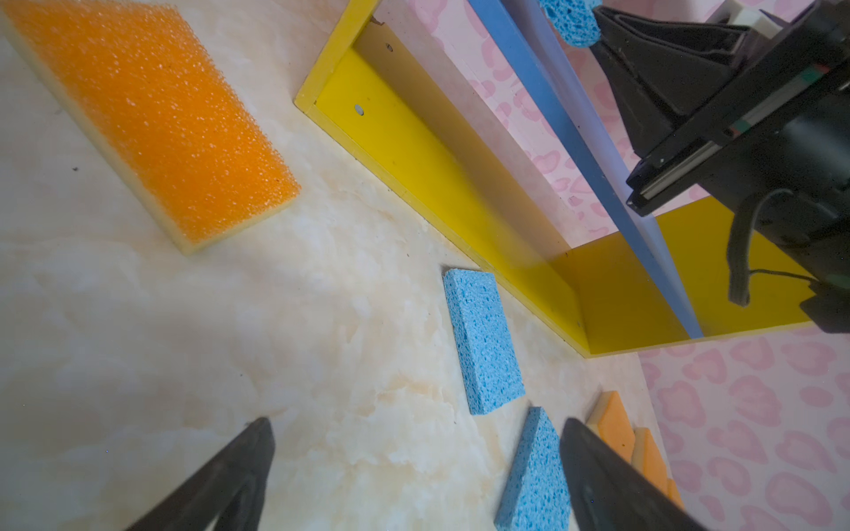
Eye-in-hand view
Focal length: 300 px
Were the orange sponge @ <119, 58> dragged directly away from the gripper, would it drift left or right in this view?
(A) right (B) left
(B) left
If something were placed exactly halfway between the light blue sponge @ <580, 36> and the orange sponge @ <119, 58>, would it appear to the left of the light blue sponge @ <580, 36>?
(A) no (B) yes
(B) yes
